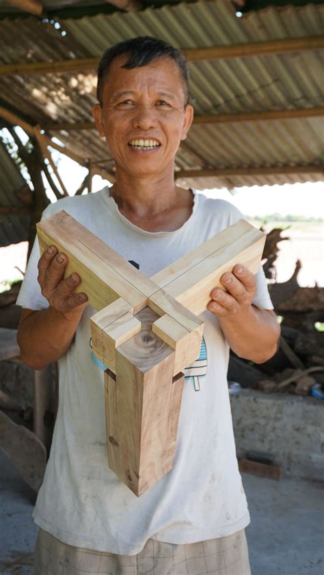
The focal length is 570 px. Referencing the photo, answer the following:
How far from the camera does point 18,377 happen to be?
16.6 feet

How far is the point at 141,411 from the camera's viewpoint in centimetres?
108

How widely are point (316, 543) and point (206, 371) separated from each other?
2.54 m

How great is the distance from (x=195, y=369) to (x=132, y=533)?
0.40m

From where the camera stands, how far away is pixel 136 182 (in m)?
1.49

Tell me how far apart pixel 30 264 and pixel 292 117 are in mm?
4632

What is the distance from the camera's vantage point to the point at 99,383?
1389mm

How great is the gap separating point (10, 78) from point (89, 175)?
5.23 ft

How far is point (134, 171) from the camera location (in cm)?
144

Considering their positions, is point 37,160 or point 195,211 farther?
point 37,160

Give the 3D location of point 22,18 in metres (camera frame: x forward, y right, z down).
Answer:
(5.29, -1.29, -2.48)

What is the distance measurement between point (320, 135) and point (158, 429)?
212 inches

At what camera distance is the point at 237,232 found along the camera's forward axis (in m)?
1.29

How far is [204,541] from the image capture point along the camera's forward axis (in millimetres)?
1353

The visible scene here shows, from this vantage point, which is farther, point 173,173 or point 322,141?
point 322,141

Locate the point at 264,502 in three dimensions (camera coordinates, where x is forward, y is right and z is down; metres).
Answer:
(3.88, 0.69, 1.46)

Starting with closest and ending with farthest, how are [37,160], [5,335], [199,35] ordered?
[5,335]
[199,35]
[37,160]

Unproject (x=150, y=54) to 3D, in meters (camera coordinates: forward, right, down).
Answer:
(1.41, -0.03, -0.57)

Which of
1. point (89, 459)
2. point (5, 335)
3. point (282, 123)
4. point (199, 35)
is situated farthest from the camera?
point (282, 123)

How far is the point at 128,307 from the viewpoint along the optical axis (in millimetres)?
1117

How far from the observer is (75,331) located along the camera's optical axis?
1.43 meters

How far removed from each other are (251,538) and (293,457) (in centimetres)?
91

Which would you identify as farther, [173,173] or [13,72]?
[13,72]
